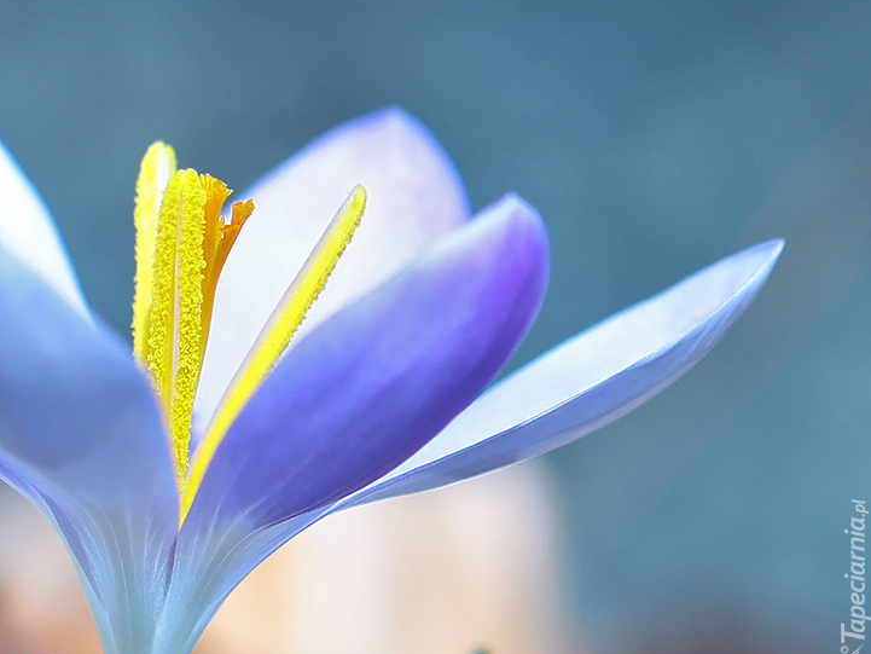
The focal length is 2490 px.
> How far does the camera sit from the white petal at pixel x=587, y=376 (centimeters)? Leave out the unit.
12.7
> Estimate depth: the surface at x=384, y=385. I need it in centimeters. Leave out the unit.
11.1
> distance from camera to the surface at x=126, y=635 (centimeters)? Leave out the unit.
12.3
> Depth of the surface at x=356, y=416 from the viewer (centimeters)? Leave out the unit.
11.2
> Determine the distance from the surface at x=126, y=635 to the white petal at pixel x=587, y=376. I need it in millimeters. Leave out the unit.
27
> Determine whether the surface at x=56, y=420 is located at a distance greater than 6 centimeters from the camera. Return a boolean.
true
